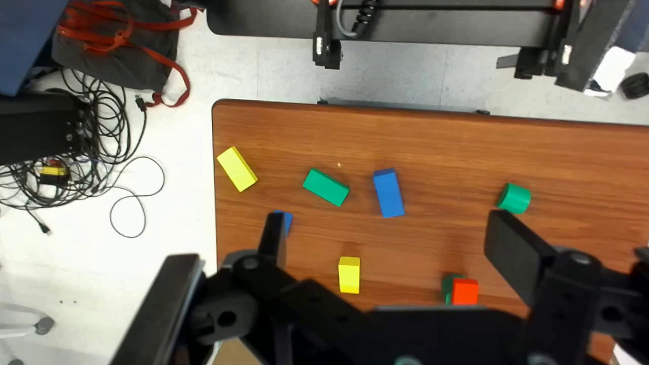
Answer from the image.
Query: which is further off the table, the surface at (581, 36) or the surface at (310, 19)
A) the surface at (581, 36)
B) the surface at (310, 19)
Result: A
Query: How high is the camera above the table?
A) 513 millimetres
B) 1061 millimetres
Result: A
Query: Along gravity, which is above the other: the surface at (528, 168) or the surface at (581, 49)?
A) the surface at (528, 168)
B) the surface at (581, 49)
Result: B
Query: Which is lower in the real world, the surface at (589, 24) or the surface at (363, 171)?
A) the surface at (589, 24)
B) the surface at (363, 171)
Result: B
